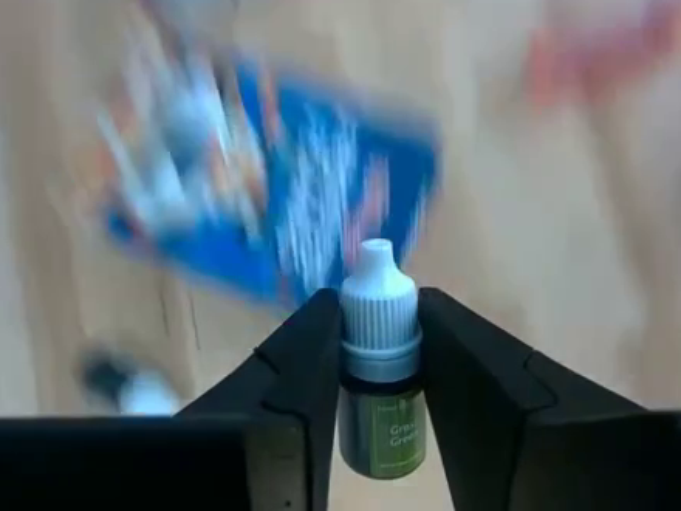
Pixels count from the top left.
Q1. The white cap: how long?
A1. 2.7 cm

